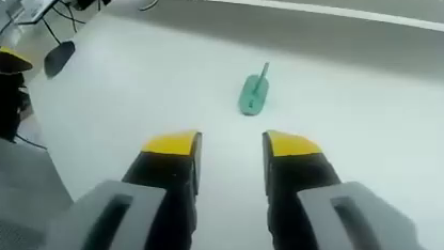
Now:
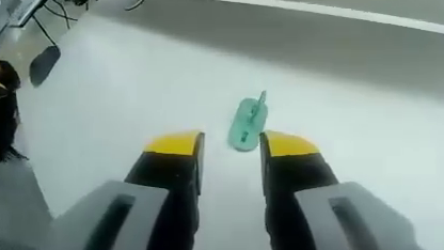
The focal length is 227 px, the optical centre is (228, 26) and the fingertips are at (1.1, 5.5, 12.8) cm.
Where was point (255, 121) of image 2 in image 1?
[259, 91]
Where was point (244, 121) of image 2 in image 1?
[250, 92]
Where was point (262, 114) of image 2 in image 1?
[264, 84]
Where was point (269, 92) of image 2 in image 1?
[270, 68]
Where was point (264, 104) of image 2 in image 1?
[265, 77]
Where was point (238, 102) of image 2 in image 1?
[244, 78]
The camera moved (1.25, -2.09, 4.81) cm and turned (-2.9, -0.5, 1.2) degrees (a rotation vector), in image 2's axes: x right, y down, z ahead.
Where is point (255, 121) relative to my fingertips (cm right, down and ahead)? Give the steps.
Match in image 1: (259, 91)
Lens distortion: small
Without the rotation = (259, 91) rotated by (2.9, 0.5, -1.2) degrees = (262, 78)
Shift in y = 78 - 121 = -43 px
Pixels from centre = 78 - 26 = 52 px
Depth = (focal length * move down - pixels from centre * move ahead) / shift = (227 * (-2.09) - 52 * 4.81) / (-43) = (-474.43 - 250.12) / (-43) = -724.55 / (-43) = 16.8 cm
Right of the camera ~ 2.1 cm
Down from the camera ~ 7.5 cm
From the fingertips = (right, down, depth) - fingertips = (2.1, 7.5, 16.8) - (1.1, 5.5, 12.8) = (1.0, 2.0, 4.0) cm
Between the fingers? no
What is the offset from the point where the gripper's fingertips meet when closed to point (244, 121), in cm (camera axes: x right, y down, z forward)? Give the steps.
Match in image 1: (250, 92)
Lens distortion: small
Without the rotation = (250, 92) rotated by (2.9, 0.5, -1.2) degrees = (253, 79)
Shift in y = 79 - 121 = -42 px
Pixels from centre = 79 - 26 = 53 px
Depth = (focal length * move down - pixels from centre * move ahead) / shift = (227 * (-2.09) - 53 * 4.81) / (-42) = (-474.43 - 254.93) / (-42) = -729.36 / (-42) = 17.4 cm
Right of the camera ~ 1.3 cm
Down from the camera ~ 7.8 cm
From the fingertips = (right, down, depth) - fingertips = (1.3, 7.8, 17.4) - (1.1, 5.5, 12.8) = (0.2, 2.3, 4.6) cm
Between the fingers? no
